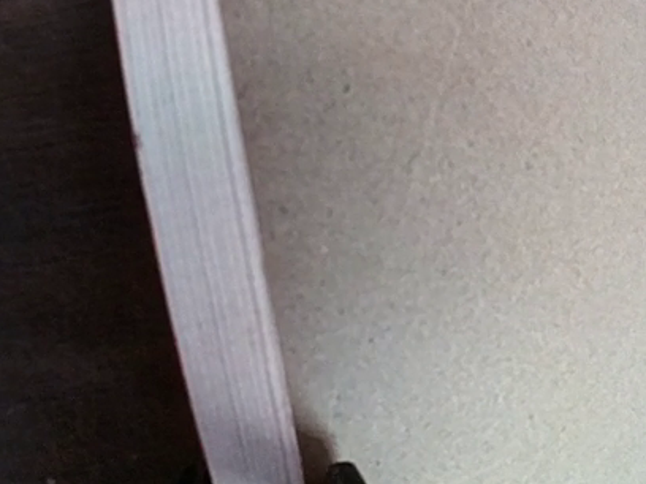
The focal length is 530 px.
Relative to the camera, the spot at pixel (602, 111) sits at a depth of 116 millimeters.
Between the spot at pixel (257, 67) and the spot at pixel (623, 475), the one closer to the camera is the spot at pixel (257, 67).
The spot at pixel (623, 475) lies at a distance from the spot at pixel (257, 67) of about 162 millimeters.
The estimated depth of the spot at pixel (16, 370) from the camera is 83 millimeters.
From the viewpoint of this photo, the spot at pixel (266, 321) is 88 millimeters away.
In camera coordinates, the spot at pixel (415, 389) has a depth of 108 millimeters.
A straight line from the spot at pixel (16, 370) to the spot at pixel (266, 321) would be 47 millimeters long.
